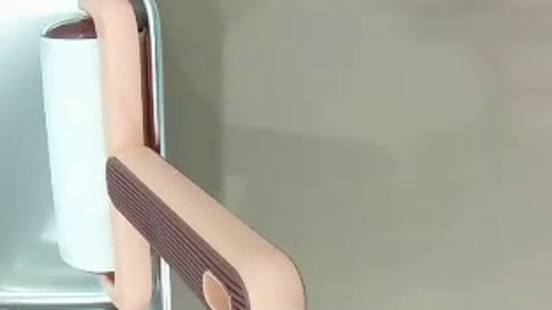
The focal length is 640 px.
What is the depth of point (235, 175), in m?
0.308
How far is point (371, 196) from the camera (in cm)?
31.7
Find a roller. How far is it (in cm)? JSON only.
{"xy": [124, 203], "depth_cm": 22.6}
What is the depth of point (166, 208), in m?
0.189
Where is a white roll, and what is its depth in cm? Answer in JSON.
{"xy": [69, 48], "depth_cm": 23.7}
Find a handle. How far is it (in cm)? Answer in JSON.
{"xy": [238, 273], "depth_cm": 15.1}
